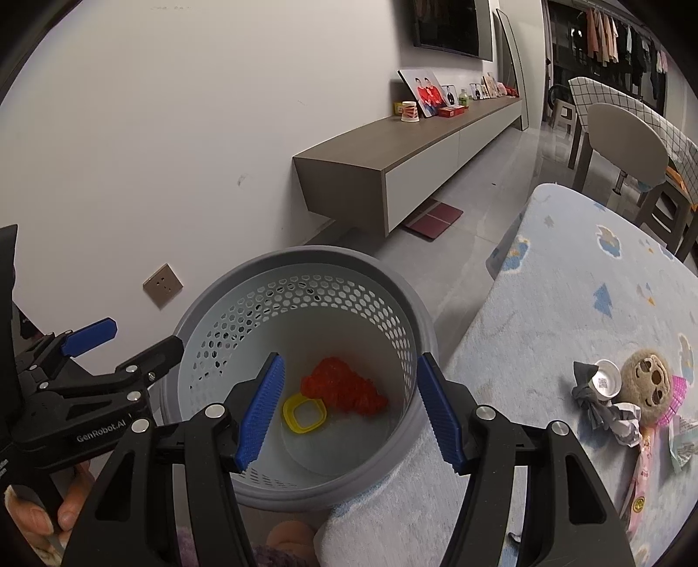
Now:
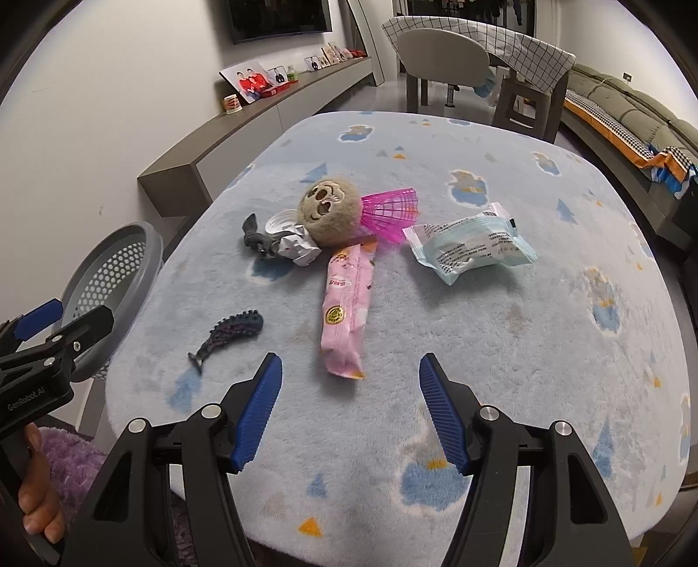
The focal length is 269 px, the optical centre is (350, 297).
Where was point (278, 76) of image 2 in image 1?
[449, 96]
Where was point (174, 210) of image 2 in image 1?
[330, 211]
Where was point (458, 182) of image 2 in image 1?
[682, 352]
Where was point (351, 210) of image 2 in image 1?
[668, 403]
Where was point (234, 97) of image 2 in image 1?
[413, 105]
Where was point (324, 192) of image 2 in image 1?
[658, 376]
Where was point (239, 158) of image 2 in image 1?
[421, 180]
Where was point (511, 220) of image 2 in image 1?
out of view
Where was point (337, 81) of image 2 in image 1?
[498, 118]
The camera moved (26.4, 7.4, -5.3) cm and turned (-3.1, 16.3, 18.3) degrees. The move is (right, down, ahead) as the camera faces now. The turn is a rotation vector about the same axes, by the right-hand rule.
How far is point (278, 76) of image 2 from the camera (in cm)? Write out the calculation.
Same point in image 1: (449, 96)
Lens distortion: too large to triangulate
Depth ≈ 105.1 cm
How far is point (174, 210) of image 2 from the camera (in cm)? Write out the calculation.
Same point in image 1: (330, 211)
Lens distortion: too large to triangulate
Depth ≈ 77.0 cm
